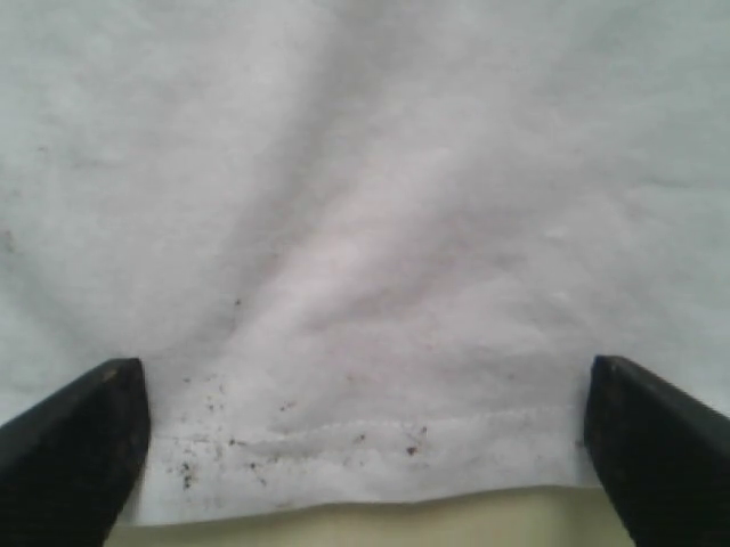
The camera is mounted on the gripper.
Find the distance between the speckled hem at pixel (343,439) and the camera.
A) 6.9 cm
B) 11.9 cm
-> B)
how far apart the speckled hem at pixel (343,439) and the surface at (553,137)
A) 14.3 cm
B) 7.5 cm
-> B)
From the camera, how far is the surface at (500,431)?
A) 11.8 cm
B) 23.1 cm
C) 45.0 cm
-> A)
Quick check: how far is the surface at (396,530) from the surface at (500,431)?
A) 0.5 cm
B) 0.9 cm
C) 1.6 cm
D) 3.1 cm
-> D)
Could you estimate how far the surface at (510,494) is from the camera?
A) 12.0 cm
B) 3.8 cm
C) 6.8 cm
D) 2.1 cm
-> A)
